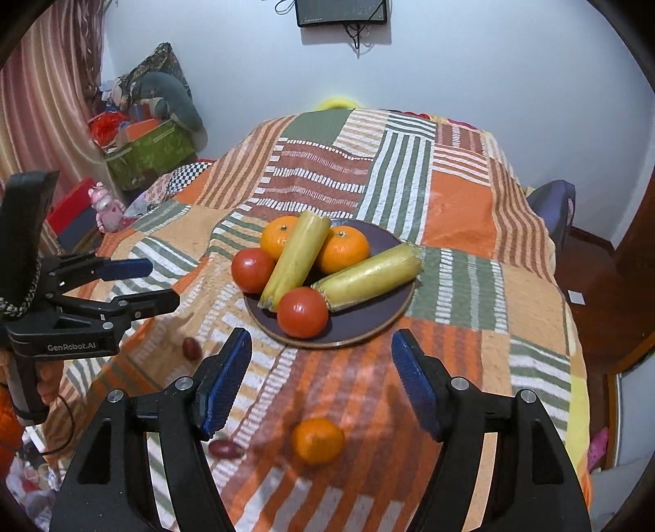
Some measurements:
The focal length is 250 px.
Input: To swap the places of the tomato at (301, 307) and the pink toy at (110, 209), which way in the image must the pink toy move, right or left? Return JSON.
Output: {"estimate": "right"}
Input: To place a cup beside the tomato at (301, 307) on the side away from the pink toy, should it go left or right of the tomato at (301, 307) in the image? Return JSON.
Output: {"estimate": "right"}
